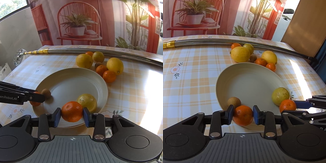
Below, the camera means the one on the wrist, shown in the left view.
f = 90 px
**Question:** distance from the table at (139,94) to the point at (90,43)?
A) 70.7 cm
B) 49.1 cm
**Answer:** A)

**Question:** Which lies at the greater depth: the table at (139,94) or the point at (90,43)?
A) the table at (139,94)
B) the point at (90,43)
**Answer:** B)

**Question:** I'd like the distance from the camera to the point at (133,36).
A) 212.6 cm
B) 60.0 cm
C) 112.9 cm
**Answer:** B)

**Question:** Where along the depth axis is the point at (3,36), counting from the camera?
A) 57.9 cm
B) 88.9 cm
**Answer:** B)

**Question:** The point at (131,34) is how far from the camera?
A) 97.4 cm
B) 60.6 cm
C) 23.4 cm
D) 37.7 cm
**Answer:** B)

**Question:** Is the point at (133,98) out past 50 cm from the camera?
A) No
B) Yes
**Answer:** A)

